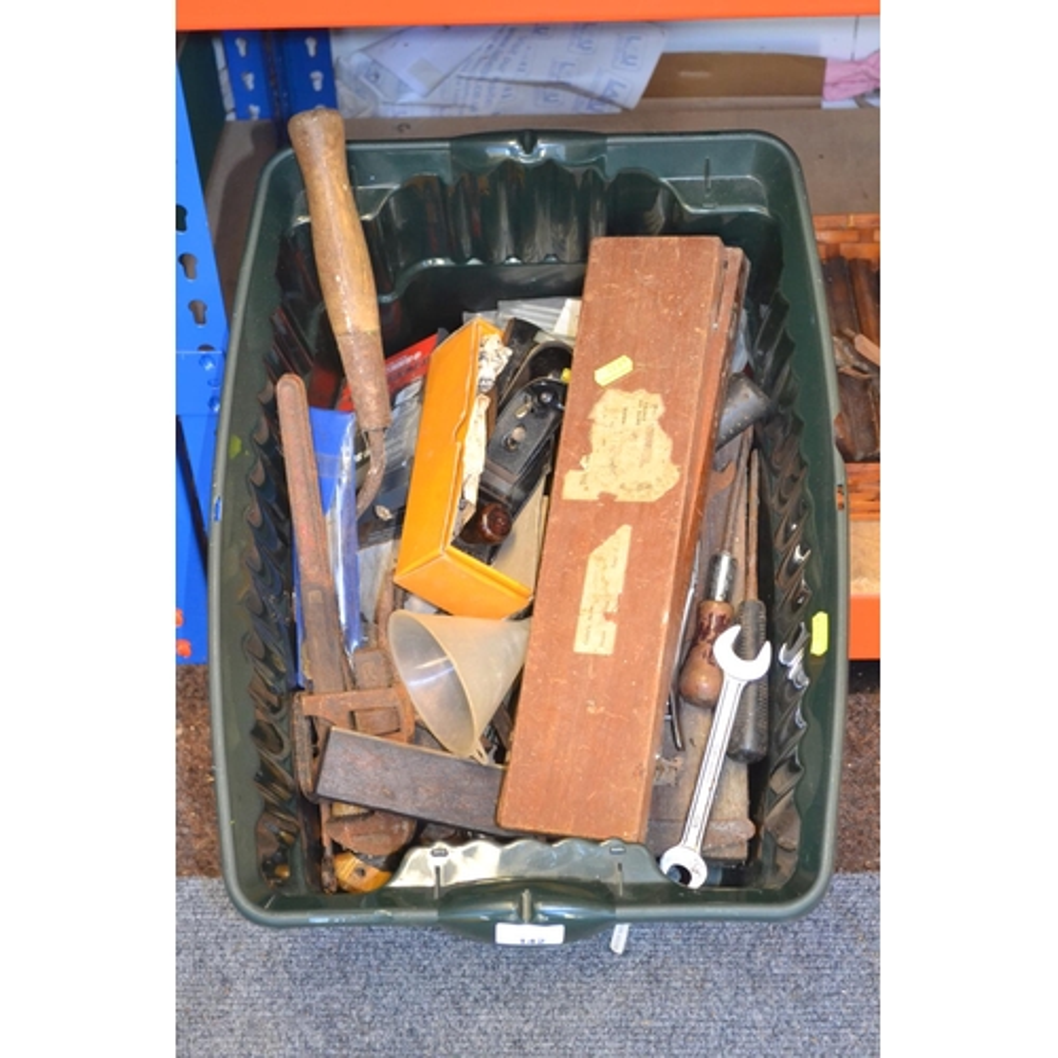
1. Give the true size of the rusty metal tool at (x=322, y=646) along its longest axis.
around 0.35 m
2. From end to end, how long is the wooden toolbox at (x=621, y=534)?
around 0.40 m
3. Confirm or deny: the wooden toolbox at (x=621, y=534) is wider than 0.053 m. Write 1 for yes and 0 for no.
1
